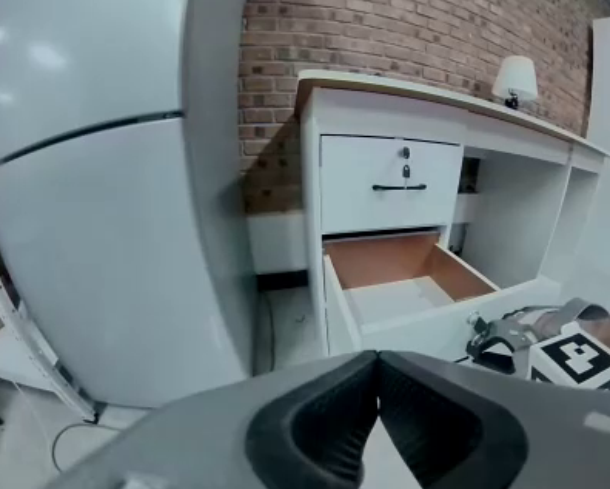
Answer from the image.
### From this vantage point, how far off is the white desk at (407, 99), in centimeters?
36 centimeters.

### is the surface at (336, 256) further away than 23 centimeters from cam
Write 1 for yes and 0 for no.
1

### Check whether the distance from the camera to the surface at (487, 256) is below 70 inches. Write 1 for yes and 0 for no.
1

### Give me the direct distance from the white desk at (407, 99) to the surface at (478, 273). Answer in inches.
Close to 15 inches.

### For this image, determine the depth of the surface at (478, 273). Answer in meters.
Estimated at 0.37 meters.

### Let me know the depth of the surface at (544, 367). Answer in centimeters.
11 centimeters or so.

